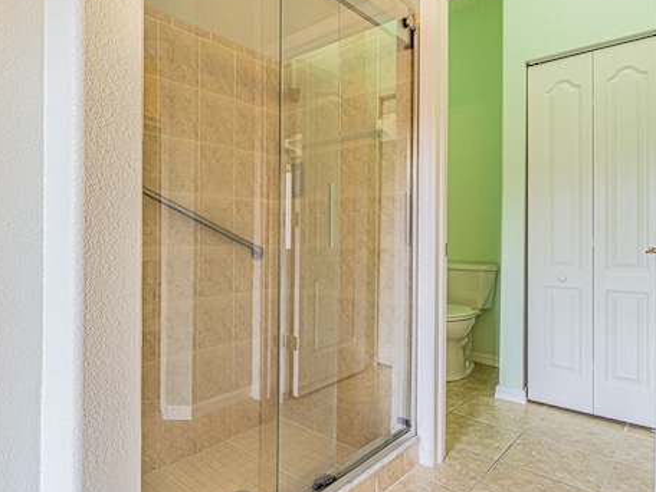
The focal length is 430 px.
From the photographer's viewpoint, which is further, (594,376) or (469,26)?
(469,26)

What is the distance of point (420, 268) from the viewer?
6.33 ft

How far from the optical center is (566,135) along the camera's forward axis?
8.77 feet

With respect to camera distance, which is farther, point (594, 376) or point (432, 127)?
point (594, 376)

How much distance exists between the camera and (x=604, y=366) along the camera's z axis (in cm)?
252

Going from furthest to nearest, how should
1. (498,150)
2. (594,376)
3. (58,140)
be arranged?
(498,150), (594,376), (58,140)

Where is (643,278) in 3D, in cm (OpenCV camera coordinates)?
(166, 18, 245)

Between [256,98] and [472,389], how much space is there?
2.30 meters

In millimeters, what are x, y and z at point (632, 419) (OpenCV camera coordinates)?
(1605, 925, 2430)

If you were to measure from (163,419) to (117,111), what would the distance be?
49.3 inches

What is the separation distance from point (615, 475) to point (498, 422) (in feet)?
1.93

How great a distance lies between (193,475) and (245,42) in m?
1.84

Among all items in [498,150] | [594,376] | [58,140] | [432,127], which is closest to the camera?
[58,140]

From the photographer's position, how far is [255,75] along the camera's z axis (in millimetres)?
2051

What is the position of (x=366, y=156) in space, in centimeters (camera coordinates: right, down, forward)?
(17, -41, 205)

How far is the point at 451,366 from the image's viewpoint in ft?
10.2

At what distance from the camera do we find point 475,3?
11.8 ft

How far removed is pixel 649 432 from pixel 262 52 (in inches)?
107

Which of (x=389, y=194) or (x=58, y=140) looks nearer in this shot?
(x=58, y=140)

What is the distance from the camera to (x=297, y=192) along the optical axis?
1.90 meters

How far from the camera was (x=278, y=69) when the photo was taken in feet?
6.90

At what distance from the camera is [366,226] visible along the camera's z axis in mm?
2051

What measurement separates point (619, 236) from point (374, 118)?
5.04 feet
